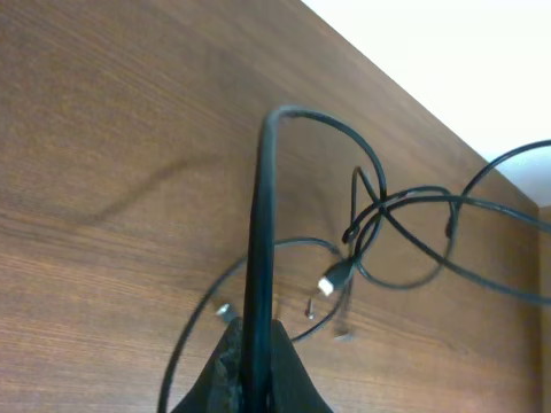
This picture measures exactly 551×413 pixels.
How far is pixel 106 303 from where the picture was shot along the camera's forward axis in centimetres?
32.1

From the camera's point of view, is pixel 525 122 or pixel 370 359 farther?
pixel 525 122

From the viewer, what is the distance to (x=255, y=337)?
80mm

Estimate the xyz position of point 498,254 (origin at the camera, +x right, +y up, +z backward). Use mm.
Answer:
(490, -105, -832)

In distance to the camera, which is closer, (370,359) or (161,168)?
(161,168)

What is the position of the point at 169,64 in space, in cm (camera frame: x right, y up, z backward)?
(-11.2, 14.9, -38.8)

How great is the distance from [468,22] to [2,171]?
1.898 feet

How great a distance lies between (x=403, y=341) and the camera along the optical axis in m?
0.581

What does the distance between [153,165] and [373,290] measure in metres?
0.363

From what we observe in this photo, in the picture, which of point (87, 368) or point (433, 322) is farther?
point (433, 322)

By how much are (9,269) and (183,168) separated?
17.6cm

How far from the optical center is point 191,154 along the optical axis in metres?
0.392

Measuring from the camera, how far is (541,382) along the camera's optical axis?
2.934ft

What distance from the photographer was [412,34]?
553mm

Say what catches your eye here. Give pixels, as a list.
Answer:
- cables [263,207]

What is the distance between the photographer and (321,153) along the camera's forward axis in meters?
0.518

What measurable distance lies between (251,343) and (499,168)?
0.958 m

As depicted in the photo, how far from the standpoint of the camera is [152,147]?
365 millimetres
